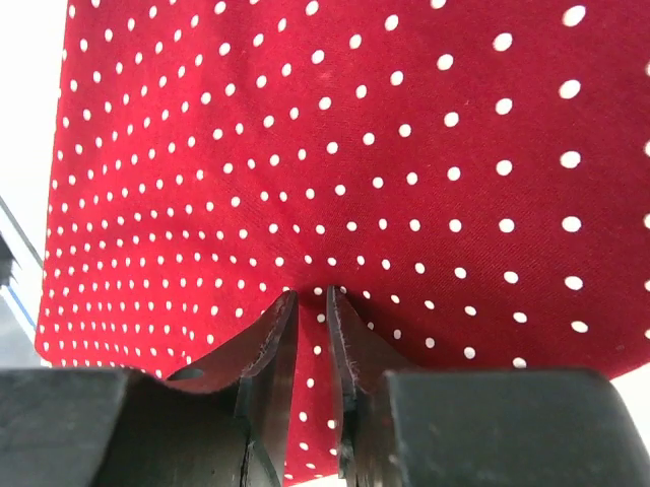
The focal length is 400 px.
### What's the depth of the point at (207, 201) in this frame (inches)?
About 6.1 in

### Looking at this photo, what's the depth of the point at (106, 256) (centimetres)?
About 20.0 cm

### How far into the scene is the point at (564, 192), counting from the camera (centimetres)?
About 9.8 cm

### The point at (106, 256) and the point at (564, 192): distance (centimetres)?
About 19.8 cm

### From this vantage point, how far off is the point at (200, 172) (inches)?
About 6.0 in

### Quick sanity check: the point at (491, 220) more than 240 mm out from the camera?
No

